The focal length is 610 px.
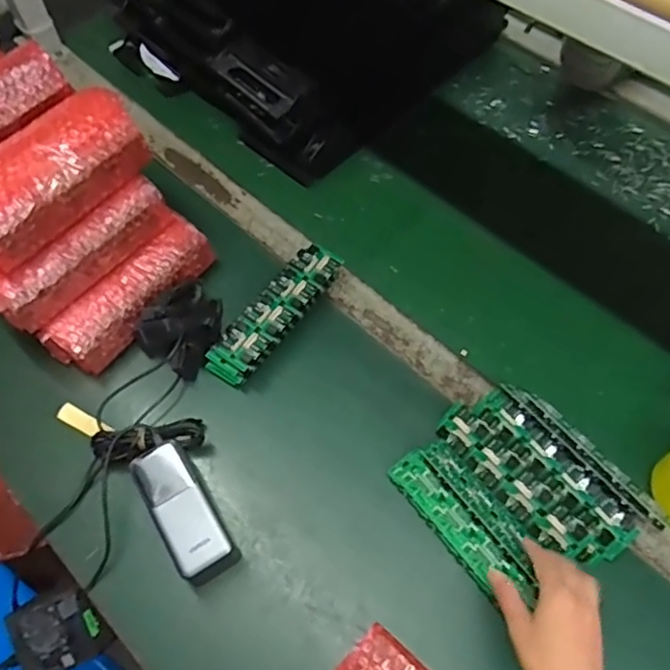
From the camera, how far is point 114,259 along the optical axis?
0.680m

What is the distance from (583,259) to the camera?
0.770 metres

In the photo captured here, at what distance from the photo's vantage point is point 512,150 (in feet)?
2.887

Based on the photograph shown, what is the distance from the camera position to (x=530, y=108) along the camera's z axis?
3.046 ft

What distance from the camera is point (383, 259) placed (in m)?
0.785

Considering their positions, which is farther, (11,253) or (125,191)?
(125,191)

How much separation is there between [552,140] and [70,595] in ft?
2.751

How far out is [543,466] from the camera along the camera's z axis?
614mm

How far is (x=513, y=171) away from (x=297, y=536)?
57.4 cm

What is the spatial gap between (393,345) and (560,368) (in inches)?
7.78

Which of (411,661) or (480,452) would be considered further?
(480,452)

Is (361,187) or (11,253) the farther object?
(361,187)

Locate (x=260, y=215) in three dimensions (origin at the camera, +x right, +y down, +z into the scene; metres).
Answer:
(-0.099, -0.160, 0.820)

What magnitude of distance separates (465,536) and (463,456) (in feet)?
0.276

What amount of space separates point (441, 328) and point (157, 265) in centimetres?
33.9

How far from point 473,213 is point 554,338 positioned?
0.207 m

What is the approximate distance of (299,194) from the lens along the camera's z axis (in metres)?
0.845

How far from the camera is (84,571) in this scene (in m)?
0.604

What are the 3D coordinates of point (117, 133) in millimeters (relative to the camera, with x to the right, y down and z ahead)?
(-228, -212, 644)

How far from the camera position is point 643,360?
28.10 inches

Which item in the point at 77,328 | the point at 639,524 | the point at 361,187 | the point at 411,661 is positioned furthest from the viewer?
the point at 361,187

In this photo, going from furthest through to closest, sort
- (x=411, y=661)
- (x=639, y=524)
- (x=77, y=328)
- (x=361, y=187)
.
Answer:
(x=361, y=187), (x=77, y=328), (x=639, y=524), (x=411, y=661)

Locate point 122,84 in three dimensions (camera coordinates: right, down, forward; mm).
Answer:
(-347, -409, 1000)
